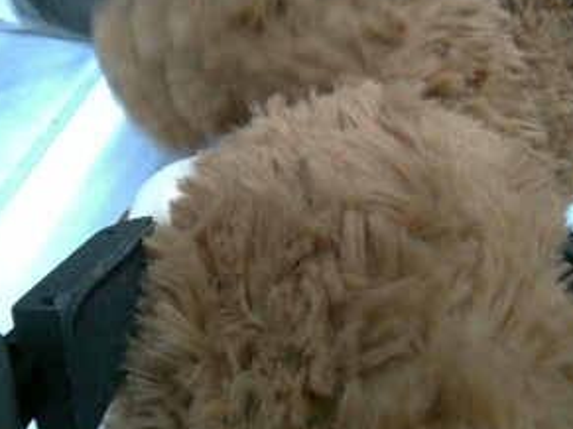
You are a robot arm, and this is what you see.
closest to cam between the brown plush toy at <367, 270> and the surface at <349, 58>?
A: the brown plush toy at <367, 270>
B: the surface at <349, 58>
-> A
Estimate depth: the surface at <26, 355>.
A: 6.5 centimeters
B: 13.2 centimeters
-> A
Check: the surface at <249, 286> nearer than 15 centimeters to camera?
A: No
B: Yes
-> B
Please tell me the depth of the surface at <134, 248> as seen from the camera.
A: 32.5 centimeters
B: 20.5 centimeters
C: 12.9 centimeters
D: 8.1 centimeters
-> D
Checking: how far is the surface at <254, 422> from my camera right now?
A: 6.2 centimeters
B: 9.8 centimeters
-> A
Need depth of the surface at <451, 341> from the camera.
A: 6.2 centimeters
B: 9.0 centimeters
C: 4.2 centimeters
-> A
